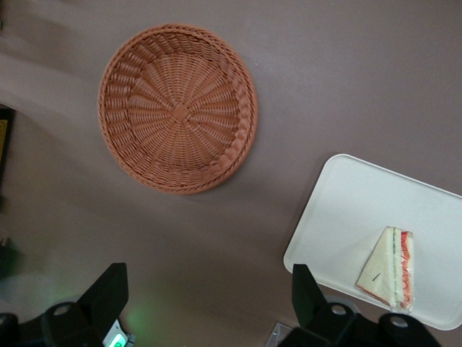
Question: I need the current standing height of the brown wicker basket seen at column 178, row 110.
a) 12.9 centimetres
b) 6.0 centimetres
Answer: b

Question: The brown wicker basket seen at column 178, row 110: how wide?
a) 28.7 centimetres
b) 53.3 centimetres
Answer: a

